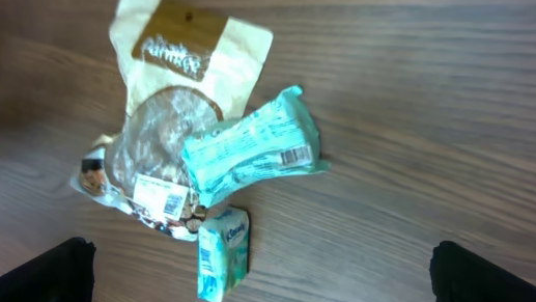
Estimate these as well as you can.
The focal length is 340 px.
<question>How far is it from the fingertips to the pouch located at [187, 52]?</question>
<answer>9 inches</answer>
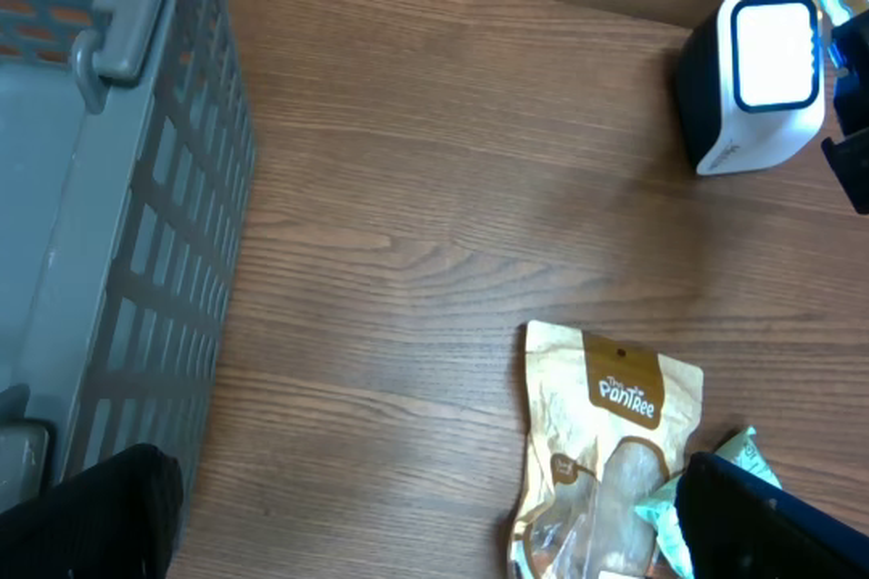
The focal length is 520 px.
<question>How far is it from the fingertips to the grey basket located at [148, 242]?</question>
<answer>6 inches</answer>
